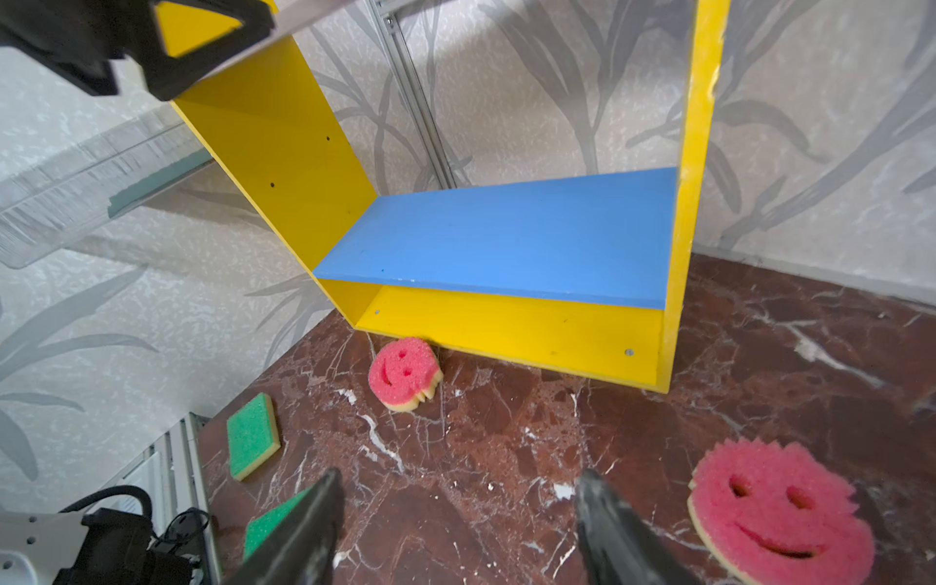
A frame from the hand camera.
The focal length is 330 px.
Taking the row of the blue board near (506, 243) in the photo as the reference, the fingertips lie below it.
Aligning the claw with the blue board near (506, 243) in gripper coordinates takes 6.6 centimetres to the right and 4.2 centimetres down.
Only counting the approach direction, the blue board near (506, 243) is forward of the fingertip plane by 32.8 centimetres.
